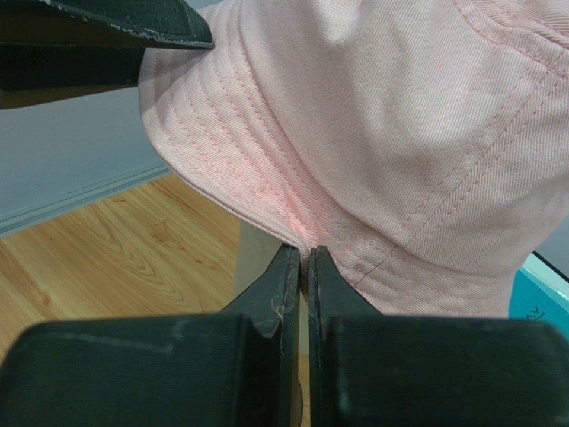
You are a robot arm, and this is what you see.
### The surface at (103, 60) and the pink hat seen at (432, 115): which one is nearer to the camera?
The pink hat seen at (432, 115)

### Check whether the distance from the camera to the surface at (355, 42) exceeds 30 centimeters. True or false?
False

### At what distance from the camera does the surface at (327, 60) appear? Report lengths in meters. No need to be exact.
0.14 meters

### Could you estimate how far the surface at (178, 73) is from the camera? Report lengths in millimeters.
166 millimeters

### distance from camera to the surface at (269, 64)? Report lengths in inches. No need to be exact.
6 inches

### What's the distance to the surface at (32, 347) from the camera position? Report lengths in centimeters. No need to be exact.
3 centimeters

